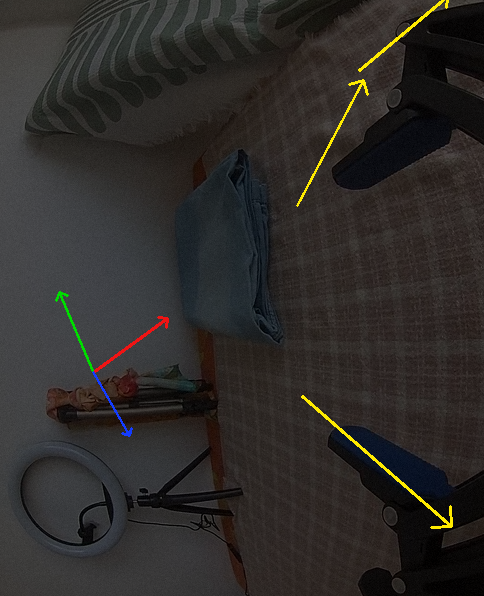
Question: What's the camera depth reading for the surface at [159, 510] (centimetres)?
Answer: The depth of the surface at [159, 510] is 49.5 cm.

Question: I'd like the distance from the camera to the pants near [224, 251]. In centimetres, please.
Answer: Relative to the camera, the pants near [224, 251] sit at a depth of 40.7 cm.

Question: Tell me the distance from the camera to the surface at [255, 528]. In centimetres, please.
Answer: The range from the camera to the surface at [255, 528] is 41.1 cm.

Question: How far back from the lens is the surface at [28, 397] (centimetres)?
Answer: The image puts the surface at [28, 397] at a depth of 40.5 cm.

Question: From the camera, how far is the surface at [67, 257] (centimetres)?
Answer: The distance between the lens and the surface at [67, 257] is 47.9 cm.

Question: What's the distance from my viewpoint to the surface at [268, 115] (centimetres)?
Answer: The surface at [268, 115] is at a depth of 36.8 cm.

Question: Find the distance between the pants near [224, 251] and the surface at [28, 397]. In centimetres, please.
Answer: The distance from the pants near [224, 251] to the surface at [28, 397] is 44.8 cm.

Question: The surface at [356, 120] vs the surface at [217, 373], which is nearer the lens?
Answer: In the depth comparison of the surface at [356, 120] and the surface at [217, 373], the closer one is the surface at [356, 120].

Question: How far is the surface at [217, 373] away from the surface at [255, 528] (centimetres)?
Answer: Taking depth into account, the surface at [217, 373] and the surface at [255, 528] are 31.5 cm apart.

